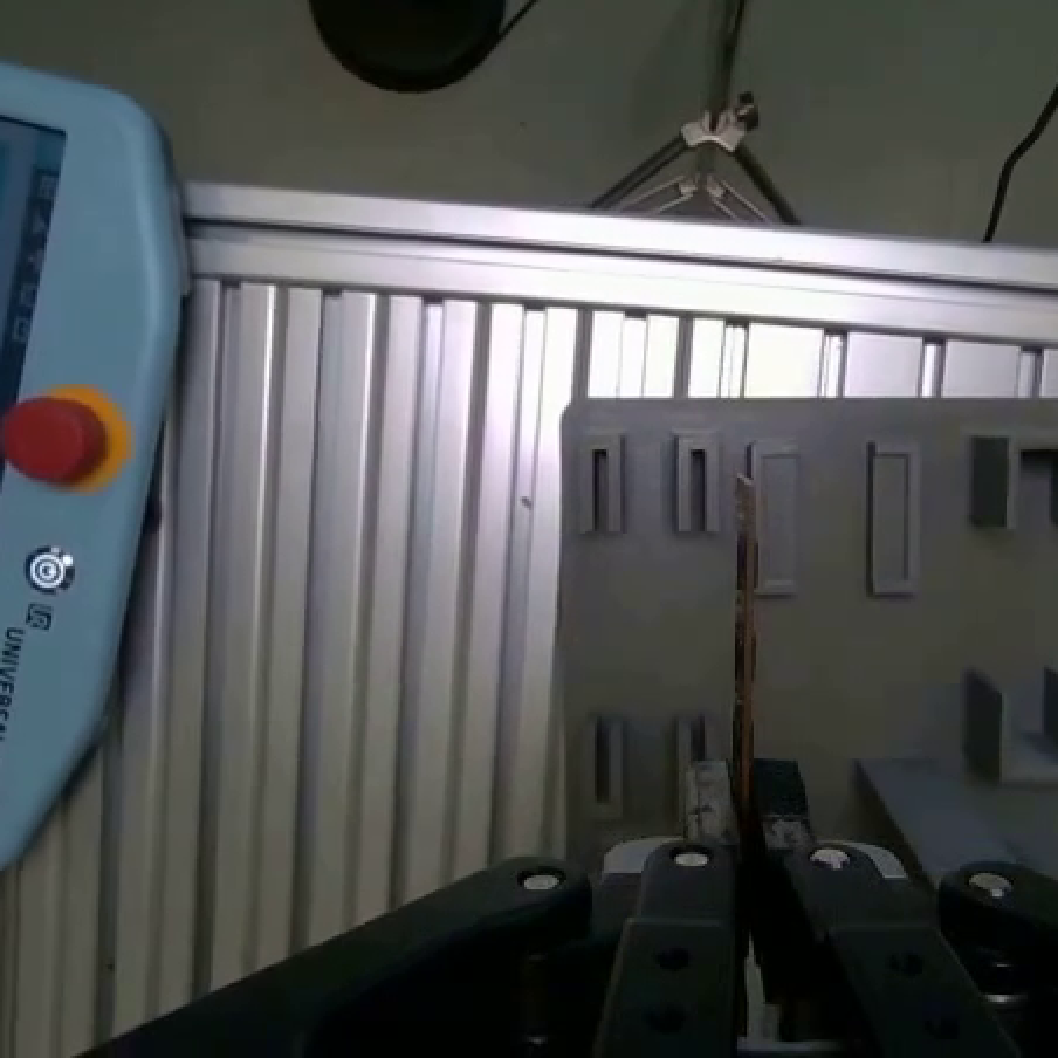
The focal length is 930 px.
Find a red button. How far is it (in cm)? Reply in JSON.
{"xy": [55, 438], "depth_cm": 30.9}
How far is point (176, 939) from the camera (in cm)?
37.6
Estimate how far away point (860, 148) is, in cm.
115.9
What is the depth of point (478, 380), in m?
0.36
